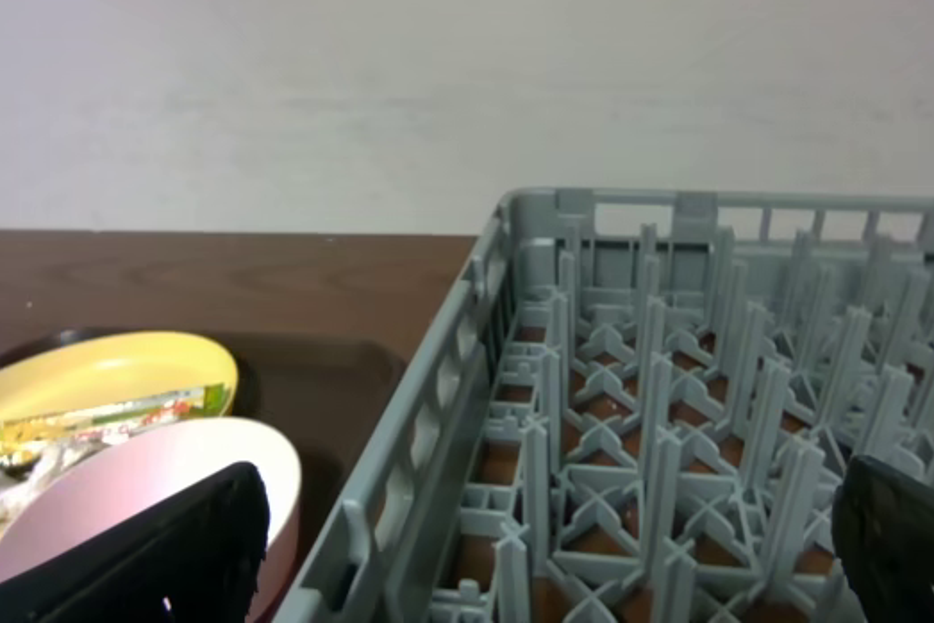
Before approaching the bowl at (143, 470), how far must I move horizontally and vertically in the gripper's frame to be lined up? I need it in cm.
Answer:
20.0 left, then 12.7 down
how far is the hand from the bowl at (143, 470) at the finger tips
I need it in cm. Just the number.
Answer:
28.2
